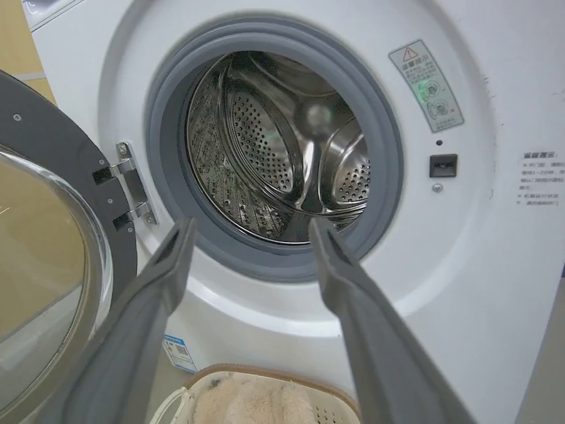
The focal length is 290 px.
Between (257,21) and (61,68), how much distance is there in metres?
0.301

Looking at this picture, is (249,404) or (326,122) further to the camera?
(326,122)

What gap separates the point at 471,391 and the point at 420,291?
0.155 meters

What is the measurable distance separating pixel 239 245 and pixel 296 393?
0.224 metres

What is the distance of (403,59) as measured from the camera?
254 millimetres

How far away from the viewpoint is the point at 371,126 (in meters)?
0.283

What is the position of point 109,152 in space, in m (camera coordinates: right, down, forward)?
(-0.263, -0.091, 0.410)

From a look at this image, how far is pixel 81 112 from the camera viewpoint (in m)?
0.389

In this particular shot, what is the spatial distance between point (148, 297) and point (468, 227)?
31.0 cm

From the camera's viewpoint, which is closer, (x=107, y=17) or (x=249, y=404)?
(x=107, y=17)

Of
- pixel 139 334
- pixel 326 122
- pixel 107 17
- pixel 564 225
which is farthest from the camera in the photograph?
pixel 326 122

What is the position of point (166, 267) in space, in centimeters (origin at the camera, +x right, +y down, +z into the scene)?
(-3.5, 1.7, 8.3)

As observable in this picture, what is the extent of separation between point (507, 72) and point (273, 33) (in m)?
0.194

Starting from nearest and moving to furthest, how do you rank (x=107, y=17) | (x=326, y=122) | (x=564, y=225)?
(x=564, y=225)
(x=107, y=17)
(x=326, y=122)

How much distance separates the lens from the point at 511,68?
0.220 meters

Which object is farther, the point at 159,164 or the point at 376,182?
the point at 159,164

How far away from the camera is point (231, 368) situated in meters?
0.491

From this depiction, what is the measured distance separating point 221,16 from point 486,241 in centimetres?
33.6

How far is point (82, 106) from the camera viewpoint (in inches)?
15.10

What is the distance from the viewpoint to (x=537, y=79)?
0.218 meters

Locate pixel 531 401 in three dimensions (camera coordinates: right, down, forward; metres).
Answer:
(0.434, 0.330, 0.523)

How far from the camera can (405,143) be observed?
28.6cm

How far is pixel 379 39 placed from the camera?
0.830ft
